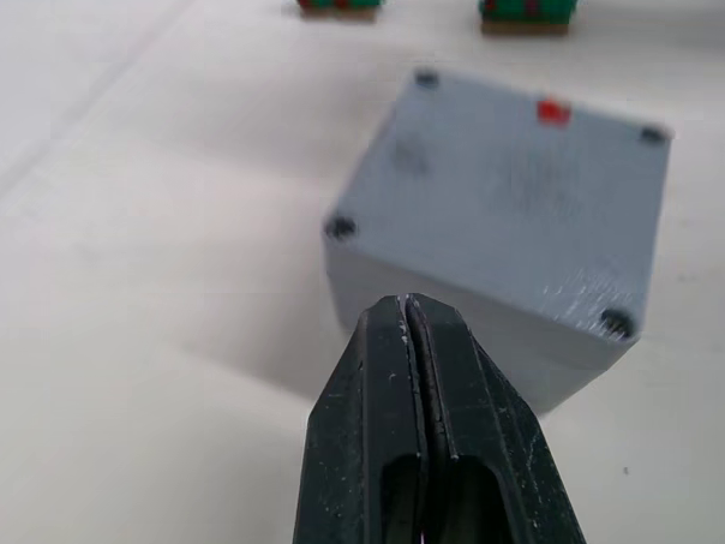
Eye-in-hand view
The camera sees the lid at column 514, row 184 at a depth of 132 mm.
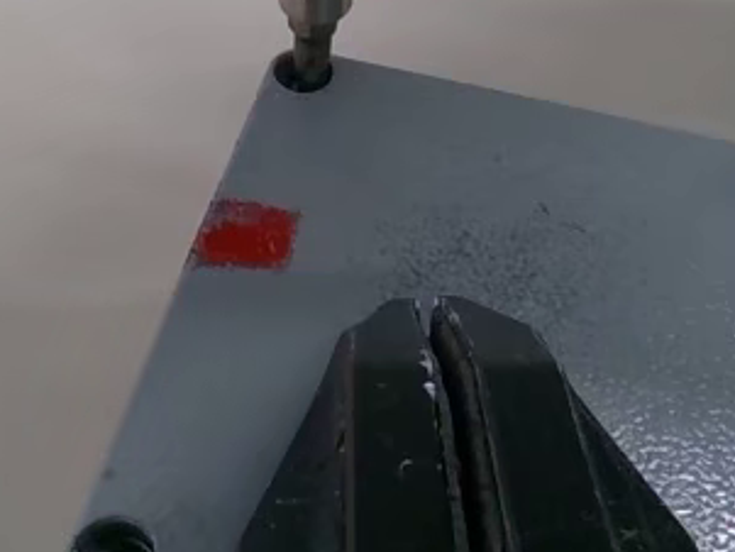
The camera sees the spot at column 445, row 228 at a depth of 115 mm.
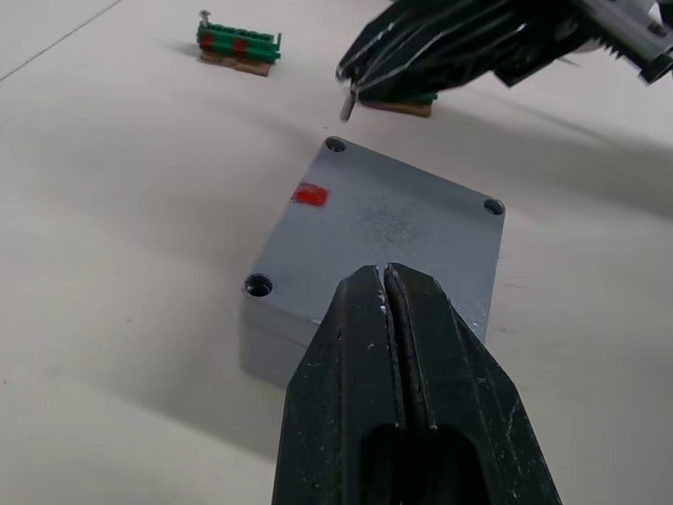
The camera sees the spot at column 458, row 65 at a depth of 156 mm.
